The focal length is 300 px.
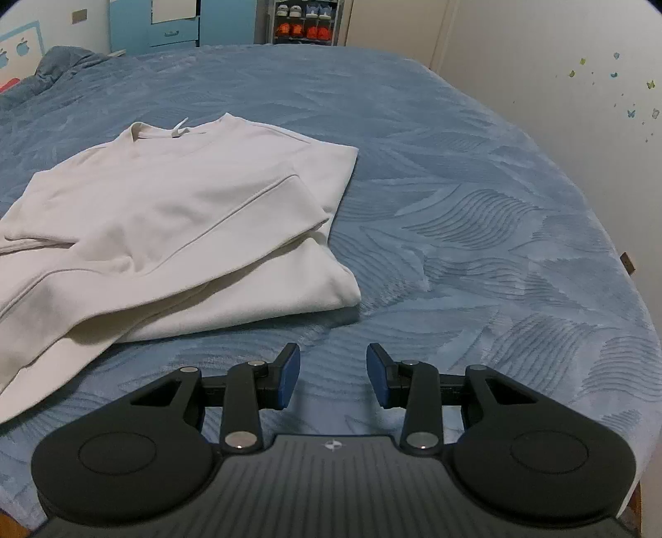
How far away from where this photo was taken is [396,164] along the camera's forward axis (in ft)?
1.162

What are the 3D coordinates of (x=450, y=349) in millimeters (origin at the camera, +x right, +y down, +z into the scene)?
(86, 51, 204)

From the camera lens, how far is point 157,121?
428 mm

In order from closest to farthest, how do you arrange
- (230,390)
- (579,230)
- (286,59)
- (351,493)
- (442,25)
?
(351,493), (230,390), (579,230), (286,59), (442,25)

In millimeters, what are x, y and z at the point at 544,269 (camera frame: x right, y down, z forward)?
(220, -9, 261)

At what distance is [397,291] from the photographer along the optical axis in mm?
233

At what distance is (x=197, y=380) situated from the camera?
83 mm

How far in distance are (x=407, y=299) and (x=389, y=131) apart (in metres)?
0.300

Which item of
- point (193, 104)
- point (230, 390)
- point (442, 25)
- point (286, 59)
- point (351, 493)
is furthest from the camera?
point (442, 25)

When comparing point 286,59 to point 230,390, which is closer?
point 230,390

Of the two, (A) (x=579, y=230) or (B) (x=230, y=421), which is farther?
(A) (x=579, y=230)

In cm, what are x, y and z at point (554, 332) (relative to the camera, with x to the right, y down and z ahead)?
(19.6, 4.7, 21.6)

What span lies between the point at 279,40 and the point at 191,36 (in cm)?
63.9

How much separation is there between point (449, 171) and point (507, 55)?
4.944 feet

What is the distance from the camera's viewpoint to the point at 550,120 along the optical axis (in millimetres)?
957

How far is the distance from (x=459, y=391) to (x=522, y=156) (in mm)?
507

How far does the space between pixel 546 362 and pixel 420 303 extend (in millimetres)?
120

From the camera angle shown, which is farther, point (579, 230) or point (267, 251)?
point (579, 230)

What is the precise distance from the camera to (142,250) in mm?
215

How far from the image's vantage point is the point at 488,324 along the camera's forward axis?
0.722 feet

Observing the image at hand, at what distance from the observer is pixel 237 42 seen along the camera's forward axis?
148.7 cm

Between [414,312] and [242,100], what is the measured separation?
48.4cm

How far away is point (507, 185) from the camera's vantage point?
0.355 m
